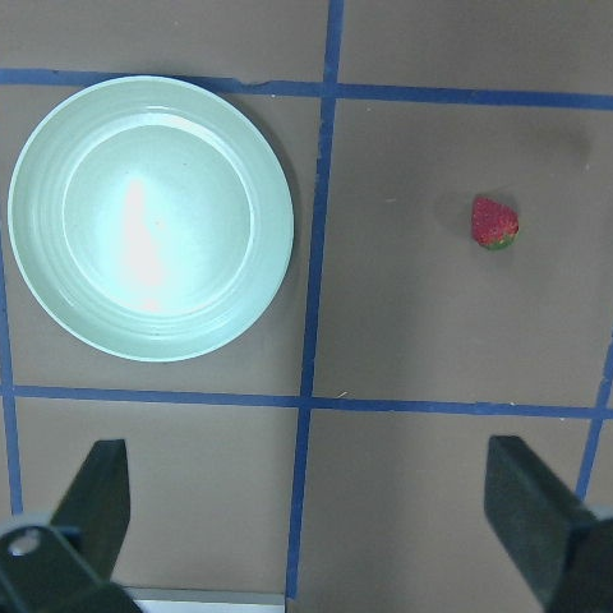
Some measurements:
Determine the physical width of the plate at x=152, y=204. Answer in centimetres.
Something like 19.7 centimetres.
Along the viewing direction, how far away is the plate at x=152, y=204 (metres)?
It's about 0.428 metres away.
